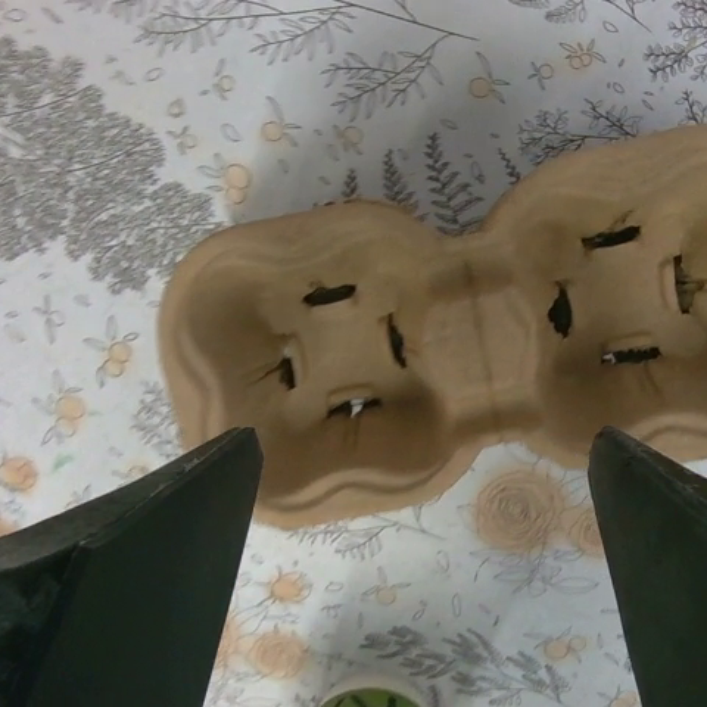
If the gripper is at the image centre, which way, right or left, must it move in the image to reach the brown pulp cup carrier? right
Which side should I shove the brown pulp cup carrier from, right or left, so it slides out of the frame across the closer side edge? left
